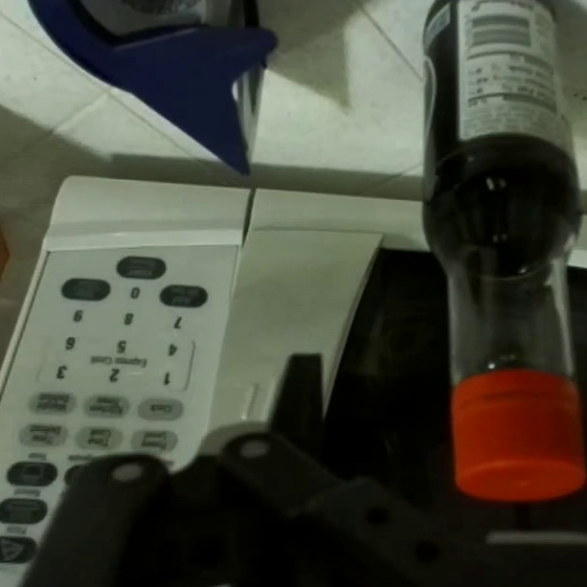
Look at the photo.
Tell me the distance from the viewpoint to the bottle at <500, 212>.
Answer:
7.6 in
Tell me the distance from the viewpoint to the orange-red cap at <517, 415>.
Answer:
6.5 in
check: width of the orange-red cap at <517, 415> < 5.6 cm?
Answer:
Yes
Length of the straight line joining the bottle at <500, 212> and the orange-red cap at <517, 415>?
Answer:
2.3 in
